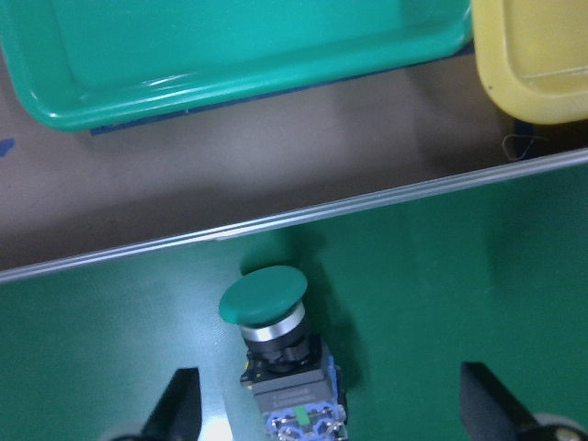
**Question:** What forward distance along the gripper's axis separates the fingertips from the green button near (258, 299)?
**Answer:** roughly 2.7 centimeters

**Question:** What forward distance along the gripper's axis separates the fingertips from the green tray near (93, 63)?
**Answer:** roughly 10.4 centimeters

**Question:** What forward distance along the gripper's axis separates the fingertips from the yellow tray near (531, 41)?
**Answer:** roughly 8.2 centimeters

**Question:** How much left-right adjustment before the fingers are lined up with the yellow tray near (531, 41)?
**Answer:** right by 11.3 centimeters

**Question:** Across and up/down, how far is the green button near (258, 299) from where the TCP is pointing?
**Answer:** left by 2.8 centimeters, then up by 2.1 centimeters

**Question:** How much left-right adjustment before the fingers are lined up with the green tray near (93, 63)?
**Answer:** left by 13.0 centimeters

**Question:** In the image, to point at the yellow tray near (531, 41), up or down for the end effector?
**Answer:** up

